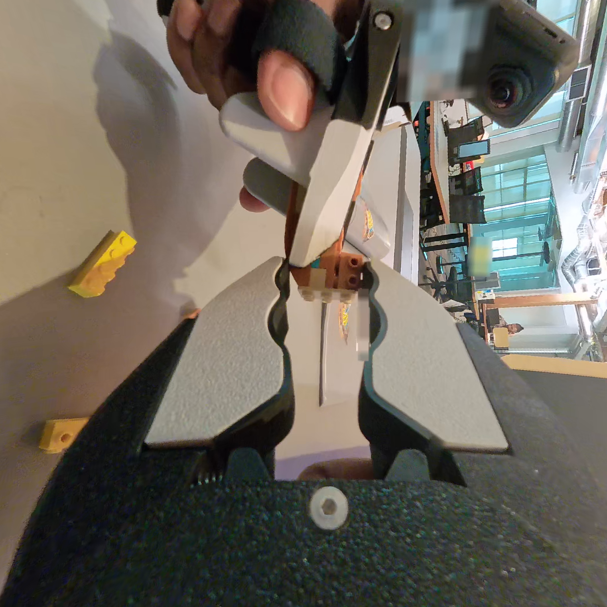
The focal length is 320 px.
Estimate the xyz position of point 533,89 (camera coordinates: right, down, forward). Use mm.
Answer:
(115, -107, 145)

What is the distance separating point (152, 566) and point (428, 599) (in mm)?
37

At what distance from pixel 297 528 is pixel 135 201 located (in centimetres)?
17.3

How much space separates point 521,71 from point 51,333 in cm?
24.4

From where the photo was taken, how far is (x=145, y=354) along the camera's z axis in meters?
0.17

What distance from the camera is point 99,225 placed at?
157 mm

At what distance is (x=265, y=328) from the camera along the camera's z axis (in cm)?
9.2

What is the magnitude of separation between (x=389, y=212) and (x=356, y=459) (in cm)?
47.9

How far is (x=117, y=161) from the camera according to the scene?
0.17m

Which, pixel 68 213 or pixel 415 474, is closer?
pixel 415 474

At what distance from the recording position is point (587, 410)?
0.49 metres

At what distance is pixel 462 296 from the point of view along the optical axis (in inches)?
172.19

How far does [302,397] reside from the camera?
29.7 centimetres

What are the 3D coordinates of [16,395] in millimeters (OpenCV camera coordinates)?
(-106, 34, 131)

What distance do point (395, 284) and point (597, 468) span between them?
58.2 cm

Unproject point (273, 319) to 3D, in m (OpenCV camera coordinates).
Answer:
(-0.008, 0.004, 0.097)

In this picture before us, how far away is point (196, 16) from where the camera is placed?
14.0 centimetres

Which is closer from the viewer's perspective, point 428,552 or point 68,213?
point 428,552

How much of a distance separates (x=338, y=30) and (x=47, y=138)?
132mm

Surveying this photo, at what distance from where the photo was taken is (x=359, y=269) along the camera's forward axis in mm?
130

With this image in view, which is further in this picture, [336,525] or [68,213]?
[68,213]
